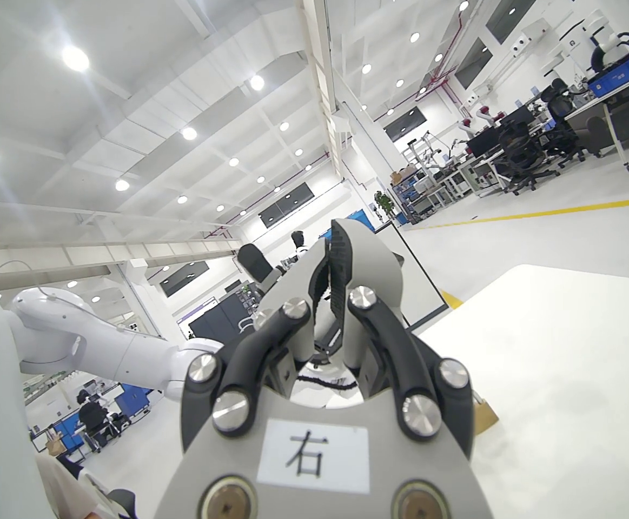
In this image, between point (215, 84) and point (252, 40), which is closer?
point (252, 40)

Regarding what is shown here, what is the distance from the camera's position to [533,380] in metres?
0.345

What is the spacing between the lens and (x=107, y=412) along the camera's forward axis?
452.2cm

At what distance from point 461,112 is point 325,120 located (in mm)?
3407

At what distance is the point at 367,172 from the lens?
621.5 cm

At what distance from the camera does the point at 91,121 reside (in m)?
2.798

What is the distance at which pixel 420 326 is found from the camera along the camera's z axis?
2303 mm

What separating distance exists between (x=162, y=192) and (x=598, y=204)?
599.8 cm

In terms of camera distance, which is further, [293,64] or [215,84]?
[293,64]

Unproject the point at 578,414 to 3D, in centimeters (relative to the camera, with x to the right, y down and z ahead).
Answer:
(29.0, 17.2, 26.7)

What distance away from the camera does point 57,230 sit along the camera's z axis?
3.905m

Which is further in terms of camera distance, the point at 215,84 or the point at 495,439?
the point at 215,84

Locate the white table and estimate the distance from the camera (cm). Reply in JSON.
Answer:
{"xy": [561, 342], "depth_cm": 35.9}

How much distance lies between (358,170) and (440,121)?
7.805ft

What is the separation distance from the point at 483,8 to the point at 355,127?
11.168ft

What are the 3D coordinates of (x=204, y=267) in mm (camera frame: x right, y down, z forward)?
(-2703, 212, 6582)

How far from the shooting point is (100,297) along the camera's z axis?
231.45 inches

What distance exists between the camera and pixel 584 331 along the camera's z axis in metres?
0.345
